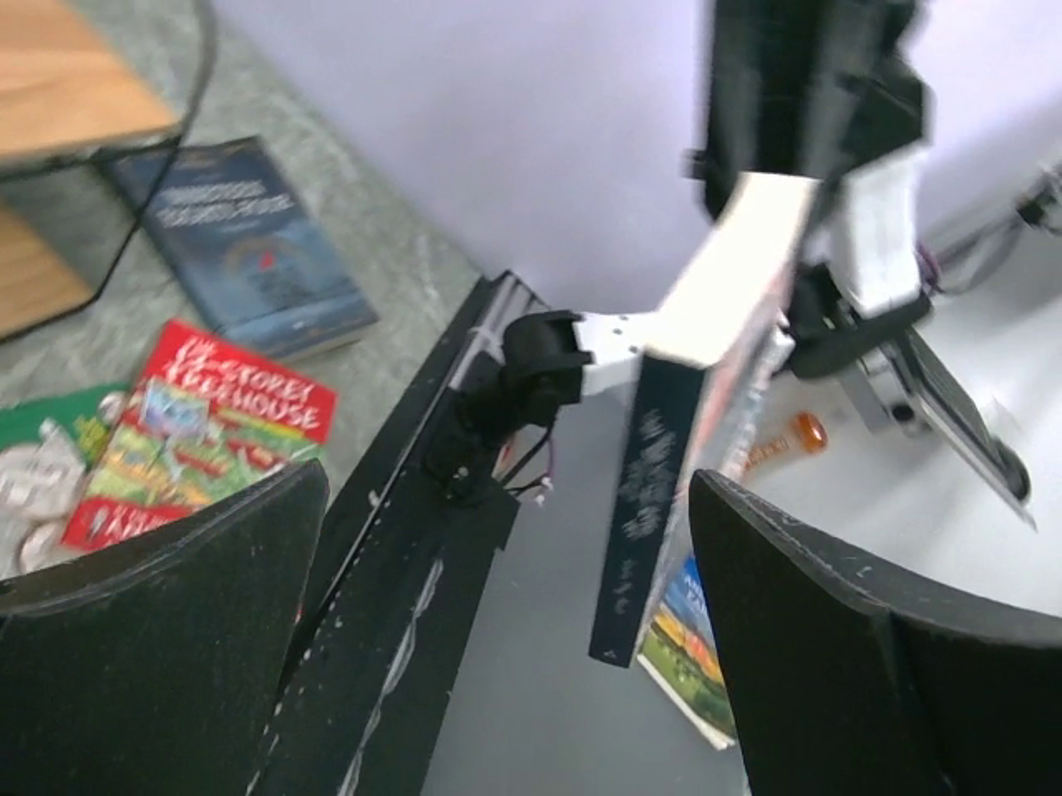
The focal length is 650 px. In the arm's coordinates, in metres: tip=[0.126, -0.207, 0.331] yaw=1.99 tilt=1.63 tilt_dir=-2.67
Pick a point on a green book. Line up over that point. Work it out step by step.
Green book: at (53, 438)
Spot straight below the gripper: (82, 766)
Offset right in the picture ≈ -0.091 m
Offset up in the picture ≈ 0.140 m
Picture right, in the arm's axes = (cos(yaw), sin(yaw)) = (cos(1.99), sin(1.99)) = (-0.407, 0.913)
Picture up, in the arm's axes = (-sin(yaw), cos(yaw)) = (-0.913, -0.407)
Move = offset right × picture right + offset up × picture up = -0.091 × (-0.407, 0.913) + 0.140 × (-0.913, -0.407) = (-0.091, -0.140) m
New position = tip + move = (0.126, -0.207) + (-0.091, -0.140) = (0.035, -0.347) m
Length of the move = √((-0.091)² + (-0.140)²) = 0.167 m
Already lined up (within 0.02 m)? 0.167 ≥ 0.02, so no
